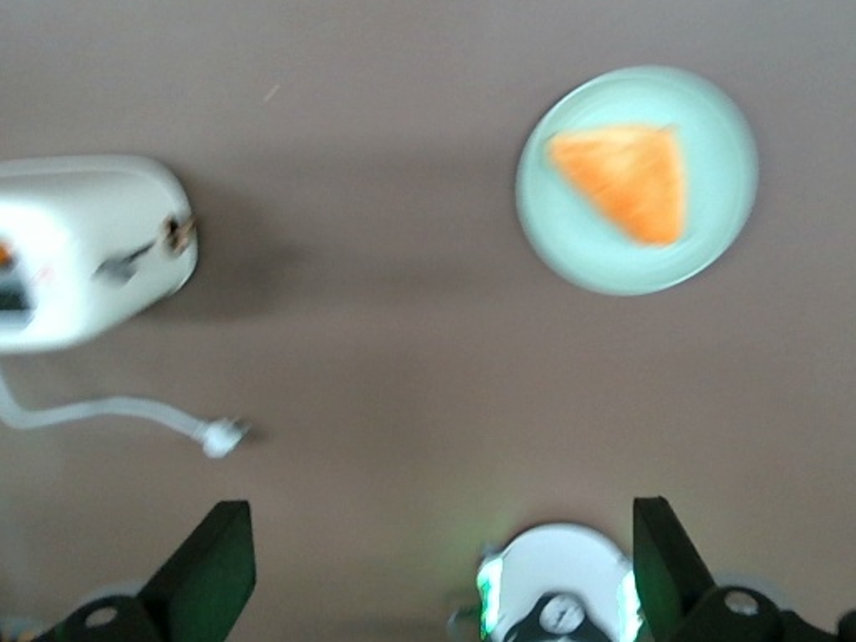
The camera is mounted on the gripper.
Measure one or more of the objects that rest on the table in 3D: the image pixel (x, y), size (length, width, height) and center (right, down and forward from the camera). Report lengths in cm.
1. light green plate: [582, 247]; [21.0, 19.7, 2.1]; [18.7, -12.2, 56.2] cm

